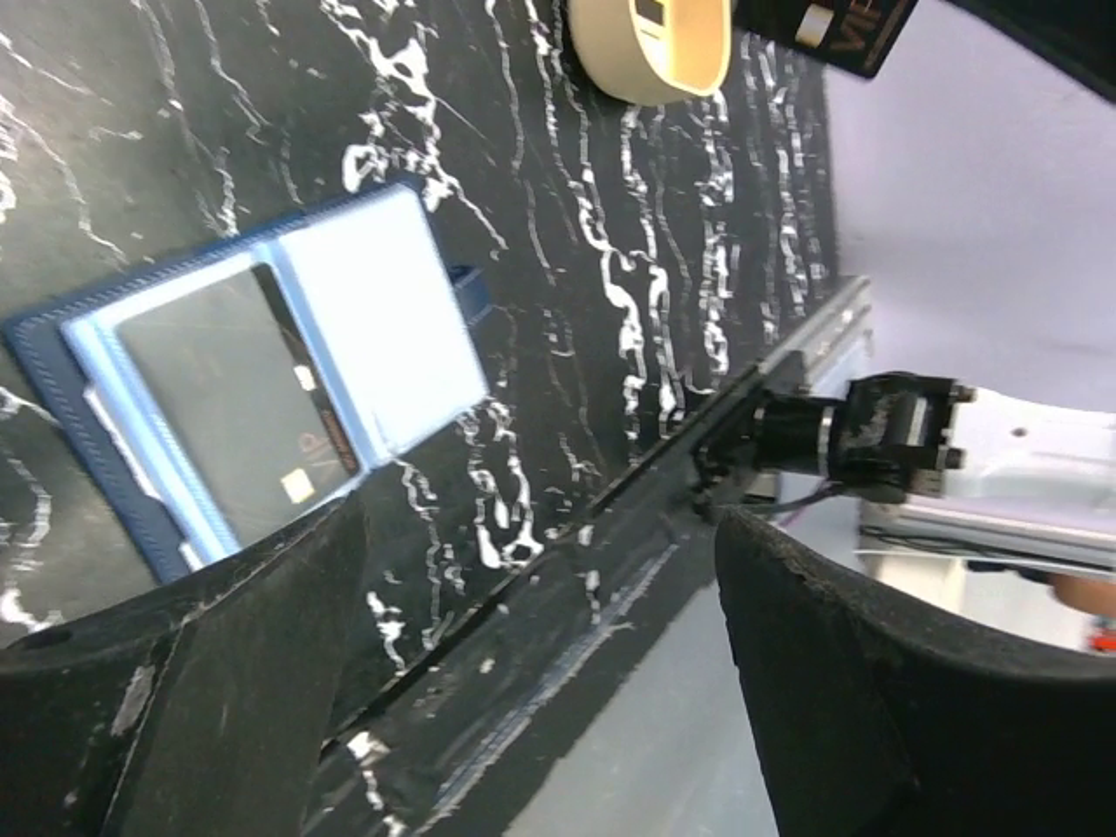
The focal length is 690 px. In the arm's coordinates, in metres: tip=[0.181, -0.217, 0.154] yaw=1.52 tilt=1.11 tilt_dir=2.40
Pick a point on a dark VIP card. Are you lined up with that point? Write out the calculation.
Dark VIP card: at (850, 35)
Going straight down, the gripper lands at: (241, 451)
Gap right in the picture ~ 0.126 m
Gap up in the picture ~ 0.136 m
Picture right, in the arm's axes = (cos(yaw), sin(yaw)) = (cos(1.52), sin(1.52)) = (0.051, 0.999)
Picture up, in the arm's axes = (-sin(yaw), cos(yaw)) = (-0.999, 0.051)
Move = gap right * picture right + gap up * picture up = 0.126 * (0.051, 0.999) + 0.136 * (-0.999, 0.051) = (-0.129, 0.133) m
New position = tip + move = (0.181, -0.217) + (-0.129, 0.133) = (0.052, -0.084) m
Distance to move = sqrt((-0.129)**2 + 0.133**2) = 0.185 m
Lined up (within 0.02 m)? 0.185 >= 0.02, so no
